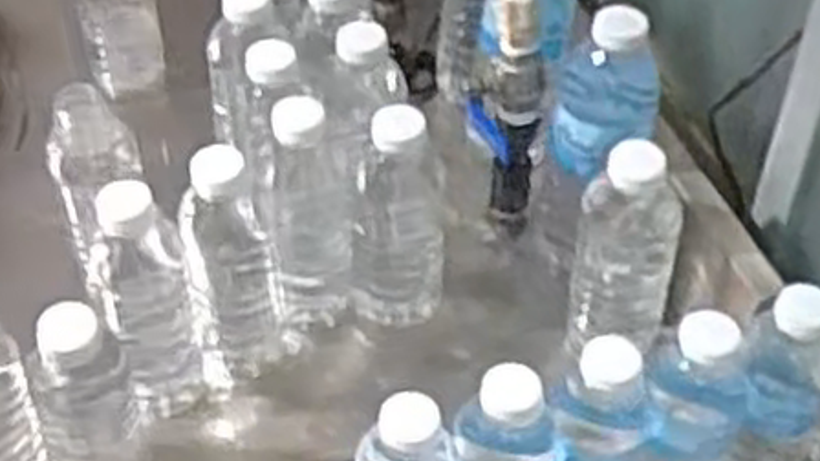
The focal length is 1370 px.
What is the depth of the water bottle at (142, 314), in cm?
81.4
